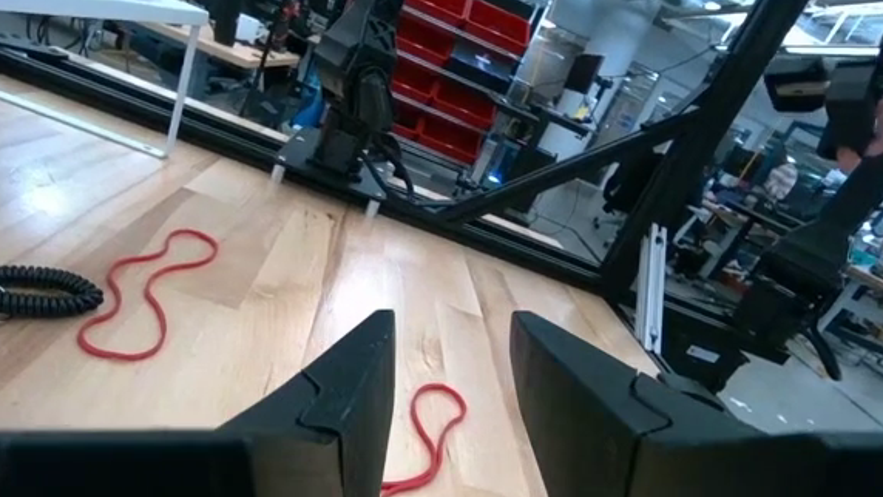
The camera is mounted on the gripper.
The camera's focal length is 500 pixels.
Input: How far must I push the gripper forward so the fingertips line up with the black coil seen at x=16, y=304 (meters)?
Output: The black coil seen at x=16, y=304: 0.106 meters.
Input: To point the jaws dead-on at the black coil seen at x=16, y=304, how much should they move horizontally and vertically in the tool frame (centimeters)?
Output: It's 19.0 centimeters to the left and 4.5 centimeters down.
